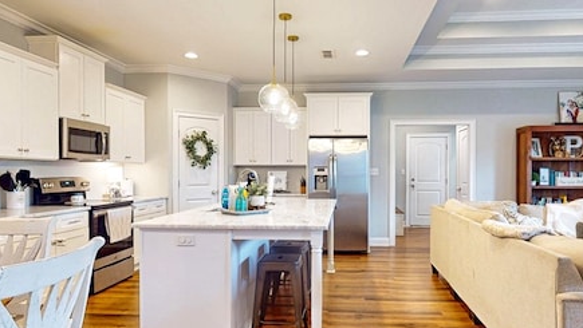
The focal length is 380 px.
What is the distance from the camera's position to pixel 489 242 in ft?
8.01

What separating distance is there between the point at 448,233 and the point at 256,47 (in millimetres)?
2846

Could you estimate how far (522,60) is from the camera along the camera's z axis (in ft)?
15.3

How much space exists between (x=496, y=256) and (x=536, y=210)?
1.70m

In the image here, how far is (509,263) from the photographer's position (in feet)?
6.91

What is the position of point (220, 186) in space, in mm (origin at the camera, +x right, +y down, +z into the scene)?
(-1025, 342, 5659)

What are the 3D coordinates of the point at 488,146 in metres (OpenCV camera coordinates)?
(2.96, -0.26, 5.48)

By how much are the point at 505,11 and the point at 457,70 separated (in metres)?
0.88

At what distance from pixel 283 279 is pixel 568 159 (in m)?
4.34

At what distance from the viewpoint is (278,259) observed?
2637 millimetres

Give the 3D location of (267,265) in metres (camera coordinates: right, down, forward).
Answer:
(-0.16, 0.70, 2.60)

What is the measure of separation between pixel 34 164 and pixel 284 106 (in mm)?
2523

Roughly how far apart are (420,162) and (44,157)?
22.0 ft

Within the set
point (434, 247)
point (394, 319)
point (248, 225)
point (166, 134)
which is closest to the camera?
point (248, 225)

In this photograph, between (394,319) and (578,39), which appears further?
(578,39)

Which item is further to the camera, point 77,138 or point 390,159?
point 390,159

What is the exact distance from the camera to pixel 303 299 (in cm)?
290

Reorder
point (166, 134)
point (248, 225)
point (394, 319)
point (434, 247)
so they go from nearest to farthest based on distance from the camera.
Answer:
point (248, 225) → point (394, 319) → point (434, 247) → point (166, 134)

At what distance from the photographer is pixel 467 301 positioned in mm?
2884

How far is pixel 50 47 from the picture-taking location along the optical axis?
3760mm

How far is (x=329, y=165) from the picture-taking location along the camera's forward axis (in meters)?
5.40

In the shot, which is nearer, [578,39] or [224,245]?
[224,245]

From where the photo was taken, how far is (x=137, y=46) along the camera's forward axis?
4464 millimetres
